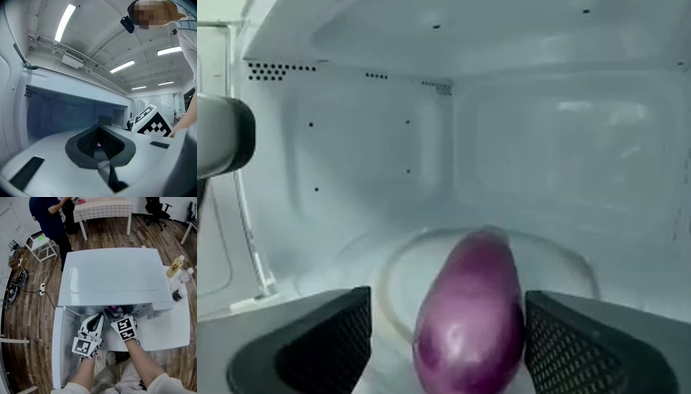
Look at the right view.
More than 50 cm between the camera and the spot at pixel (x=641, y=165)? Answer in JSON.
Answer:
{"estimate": false}
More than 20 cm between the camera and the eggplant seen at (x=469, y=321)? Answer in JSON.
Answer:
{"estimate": false}
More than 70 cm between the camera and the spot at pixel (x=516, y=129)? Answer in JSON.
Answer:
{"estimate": false}
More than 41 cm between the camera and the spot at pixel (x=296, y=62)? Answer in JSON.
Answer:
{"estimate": false}
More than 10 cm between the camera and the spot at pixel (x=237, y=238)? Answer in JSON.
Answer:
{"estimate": true}
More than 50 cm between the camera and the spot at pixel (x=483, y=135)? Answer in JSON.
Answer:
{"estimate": false}
